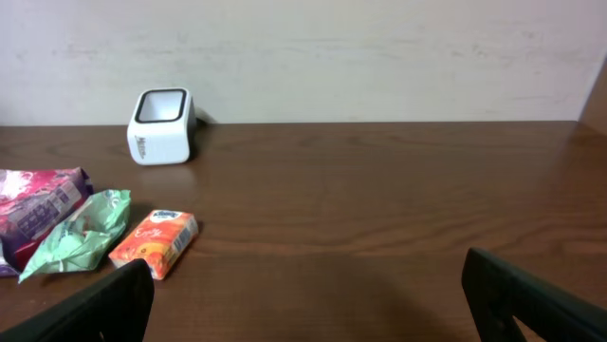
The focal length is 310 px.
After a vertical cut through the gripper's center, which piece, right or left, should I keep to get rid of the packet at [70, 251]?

right

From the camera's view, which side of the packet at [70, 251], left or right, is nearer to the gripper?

right

